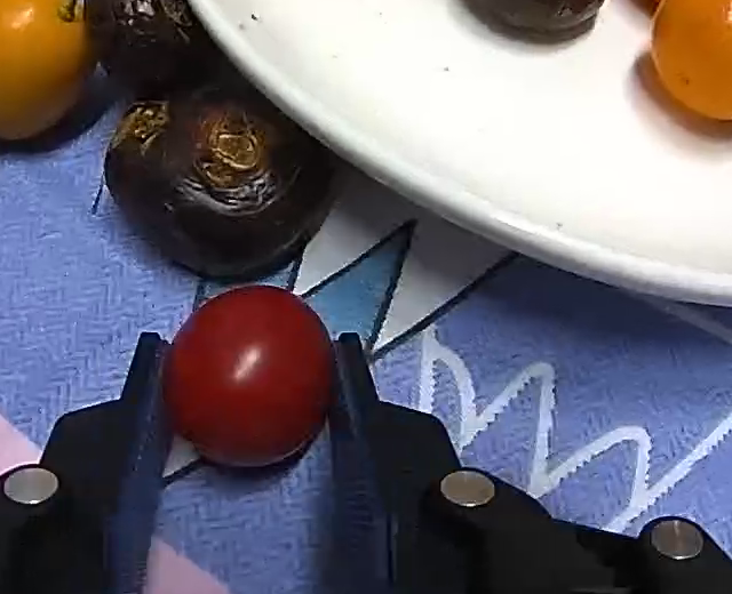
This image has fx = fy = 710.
Query: please estimate depth for point 530,169
I need it in millimeters.
Result: 149 millimetres
Query: Which has more distance from the camera: point 434,285 or point 227,39?
Result: point 434,285
Query: Calculate the distance from point 480,417 to point 241,583. I need it in millimeters.
Result: 52 millimetres
